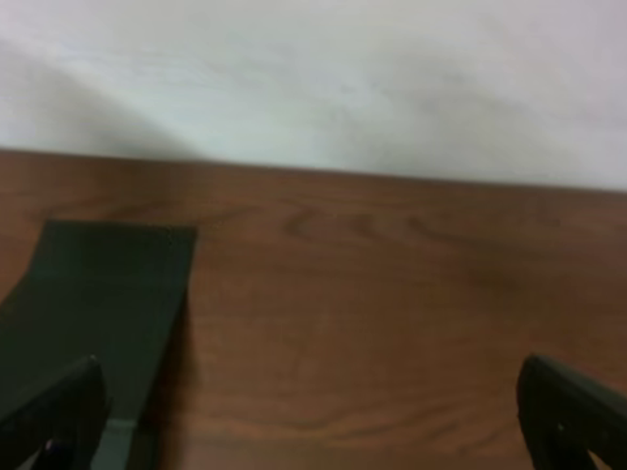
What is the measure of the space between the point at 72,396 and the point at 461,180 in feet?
2.01

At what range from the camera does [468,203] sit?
597mm

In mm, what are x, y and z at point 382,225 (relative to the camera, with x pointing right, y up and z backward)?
(92, 13, -574)

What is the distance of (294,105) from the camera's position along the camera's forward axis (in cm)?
53.3

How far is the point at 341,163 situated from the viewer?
2.019 ft

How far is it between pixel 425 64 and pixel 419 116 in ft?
0.25

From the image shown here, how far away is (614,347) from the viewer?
0.51m

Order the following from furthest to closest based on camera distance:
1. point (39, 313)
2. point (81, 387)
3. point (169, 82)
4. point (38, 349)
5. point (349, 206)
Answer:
point (349, 206) → point (169, 82) → point (39, 313) → point (38, 349) → point (81, 387)

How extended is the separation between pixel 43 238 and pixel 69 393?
1.804ft

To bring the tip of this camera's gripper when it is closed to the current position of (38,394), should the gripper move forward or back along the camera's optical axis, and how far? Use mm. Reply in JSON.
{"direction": "back", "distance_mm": 22}

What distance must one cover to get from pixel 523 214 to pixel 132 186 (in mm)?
545

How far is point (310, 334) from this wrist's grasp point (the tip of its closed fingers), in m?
0.41

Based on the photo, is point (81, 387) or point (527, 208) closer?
point (81, 387)

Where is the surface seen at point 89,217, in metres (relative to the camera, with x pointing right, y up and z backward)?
(-0.299, 0.024, -0.557)

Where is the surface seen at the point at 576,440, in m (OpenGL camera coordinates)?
(0.049, -0.038, -0.079)

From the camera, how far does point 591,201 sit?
609 millimetres

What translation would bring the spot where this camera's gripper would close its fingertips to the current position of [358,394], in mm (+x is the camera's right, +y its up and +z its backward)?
(52, -143, -377)

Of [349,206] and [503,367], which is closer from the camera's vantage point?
[503,367]

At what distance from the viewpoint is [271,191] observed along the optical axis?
59.0 centimetres

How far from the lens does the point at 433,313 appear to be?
52.0 cm

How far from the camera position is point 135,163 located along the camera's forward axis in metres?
0.60

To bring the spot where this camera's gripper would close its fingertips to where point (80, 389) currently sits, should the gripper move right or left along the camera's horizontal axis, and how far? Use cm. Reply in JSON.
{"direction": "left", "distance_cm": 4.5}

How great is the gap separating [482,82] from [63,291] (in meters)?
0.55

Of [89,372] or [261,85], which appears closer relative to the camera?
[89,372]

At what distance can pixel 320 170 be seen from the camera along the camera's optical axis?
0.62 meters

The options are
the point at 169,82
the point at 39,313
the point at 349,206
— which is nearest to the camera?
the point at 39,313

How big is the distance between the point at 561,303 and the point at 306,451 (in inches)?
14.17
